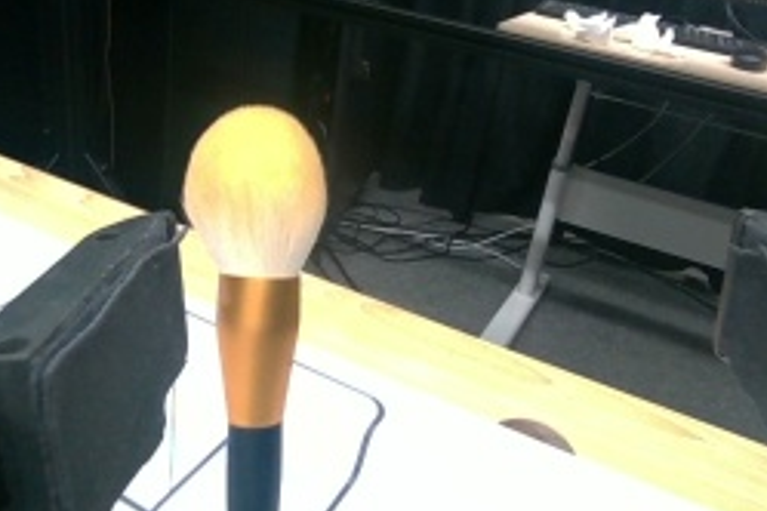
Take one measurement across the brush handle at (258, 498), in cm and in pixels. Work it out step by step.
Physical size ≈ 1.5 cm
Opposite edges: (229, 498), (278, 498)
Size in the image = 278 - 229 = 49 px
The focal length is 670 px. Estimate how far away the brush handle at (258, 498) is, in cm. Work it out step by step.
Depth = focal length × physical size / size in the image = 670 × 1.5 / 49 = 20.5 cm
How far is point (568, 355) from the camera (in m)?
1.630
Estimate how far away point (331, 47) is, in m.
1.613
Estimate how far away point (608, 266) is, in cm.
210.3
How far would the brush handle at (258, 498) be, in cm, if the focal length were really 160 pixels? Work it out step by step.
Depth = focal length × physical size / size in the image = 160 × 1.5 / 49 = 4.9 cm
